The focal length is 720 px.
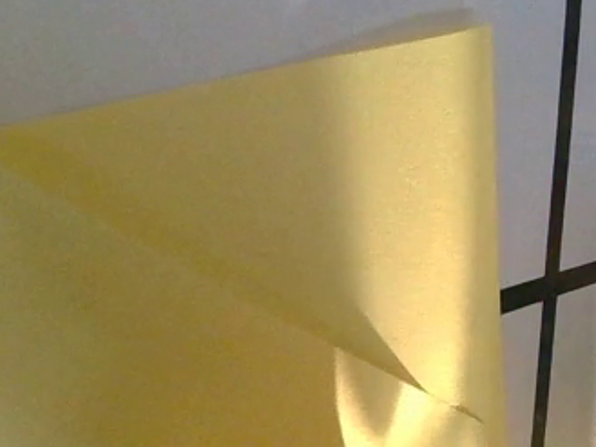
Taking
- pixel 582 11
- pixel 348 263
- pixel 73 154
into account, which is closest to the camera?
pixel 73 154

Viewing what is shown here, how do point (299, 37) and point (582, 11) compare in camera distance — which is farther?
point (582, 11)

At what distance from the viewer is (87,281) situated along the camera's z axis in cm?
6.5

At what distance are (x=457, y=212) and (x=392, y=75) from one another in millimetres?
21

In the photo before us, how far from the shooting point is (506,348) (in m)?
0.10

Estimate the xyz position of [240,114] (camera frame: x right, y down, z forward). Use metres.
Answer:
(-0.006, -0.010, 0.072)

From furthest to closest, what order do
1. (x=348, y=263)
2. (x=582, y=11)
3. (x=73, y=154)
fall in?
(x=582, y=11) → (x=348, y=263) → (x=73, y=154)

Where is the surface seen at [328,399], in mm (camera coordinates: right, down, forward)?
(4, 21, 84)

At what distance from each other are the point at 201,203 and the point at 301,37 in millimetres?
20

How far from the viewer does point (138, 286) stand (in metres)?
0.07

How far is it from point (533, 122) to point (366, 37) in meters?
0.03

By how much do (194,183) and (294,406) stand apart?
0.03m

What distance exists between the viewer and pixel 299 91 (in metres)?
0.08

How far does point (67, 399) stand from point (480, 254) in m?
0.06

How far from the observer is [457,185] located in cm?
9.3

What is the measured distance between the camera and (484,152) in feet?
0.31

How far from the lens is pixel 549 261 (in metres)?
0.11

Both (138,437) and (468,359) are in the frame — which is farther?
(468,359)

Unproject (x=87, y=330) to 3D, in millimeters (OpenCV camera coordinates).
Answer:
(-19, 10, 65)

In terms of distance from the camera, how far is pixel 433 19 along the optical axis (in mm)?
86

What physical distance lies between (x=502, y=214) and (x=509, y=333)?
0.063 feet

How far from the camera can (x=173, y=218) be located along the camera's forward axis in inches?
2.70
